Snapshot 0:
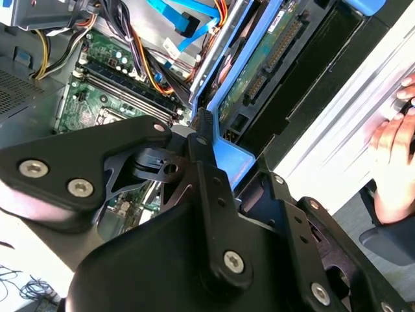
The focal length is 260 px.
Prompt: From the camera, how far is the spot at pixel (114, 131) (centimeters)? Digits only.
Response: 9.6

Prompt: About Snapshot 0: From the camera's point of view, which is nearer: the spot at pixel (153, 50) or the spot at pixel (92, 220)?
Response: spot at pixel (92, 220)

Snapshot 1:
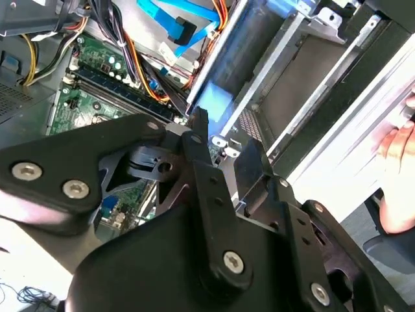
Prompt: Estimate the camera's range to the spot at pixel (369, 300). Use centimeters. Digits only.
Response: 8.1

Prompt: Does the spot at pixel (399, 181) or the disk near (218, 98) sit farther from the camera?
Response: spot at pixel (399, 181)

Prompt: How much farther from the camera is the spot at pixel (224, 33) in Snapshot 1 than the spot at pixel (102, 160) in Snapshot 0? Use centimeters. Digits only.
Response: 11.0

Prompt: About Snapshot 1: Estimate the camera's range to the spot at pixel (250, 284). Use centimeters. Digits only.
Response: 6.3

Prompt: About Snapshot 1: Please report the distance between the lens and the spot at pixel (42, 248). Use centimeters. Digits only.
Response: 6.1

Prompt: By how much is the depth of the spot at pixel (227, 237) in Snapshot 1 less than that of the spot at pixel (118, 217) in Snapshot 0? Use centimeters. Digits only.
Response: 36.4

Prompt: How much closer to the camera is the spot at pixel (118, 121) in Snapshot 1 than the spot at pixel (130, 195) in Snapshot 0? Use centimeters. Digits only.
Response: 36.2

